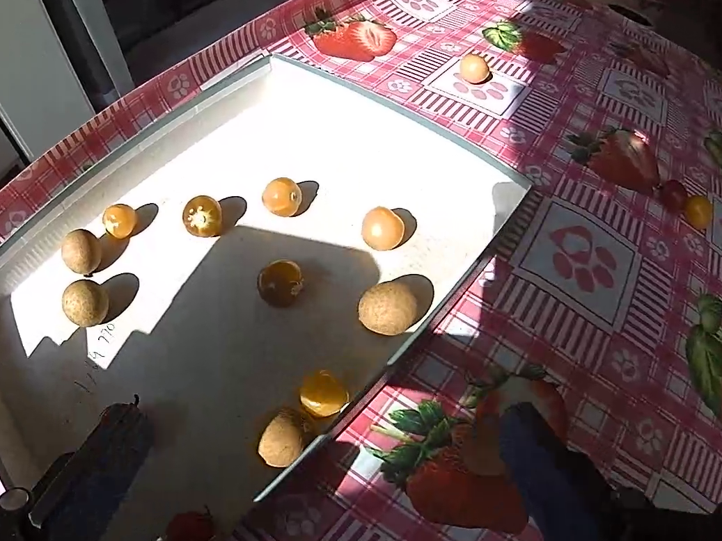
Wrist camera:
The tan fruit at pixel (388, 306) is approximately 2.6 cm in width.
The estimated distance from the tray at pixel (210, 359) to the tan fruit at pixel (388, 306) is 8.6 cm.
